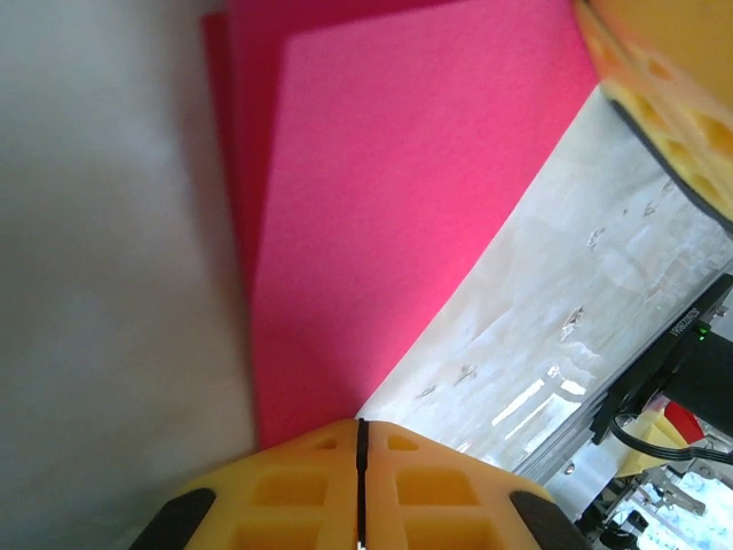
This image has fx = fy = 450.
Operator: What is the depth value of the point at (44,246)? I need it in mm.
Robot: 41
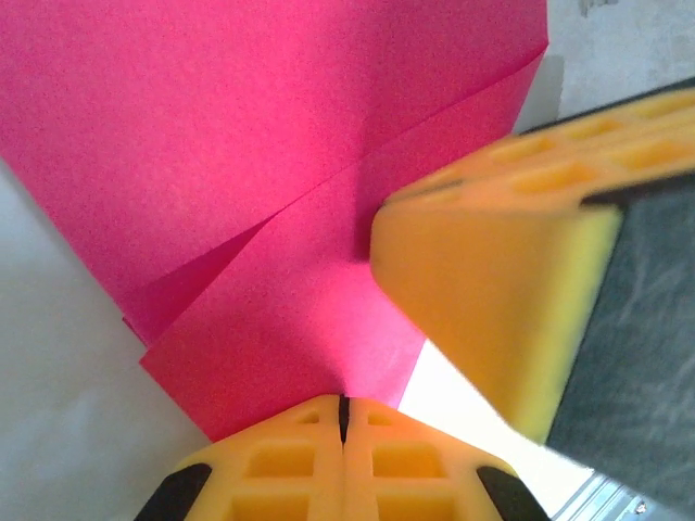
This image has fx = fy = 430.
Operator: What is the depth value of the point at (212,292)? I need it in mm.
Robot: 68
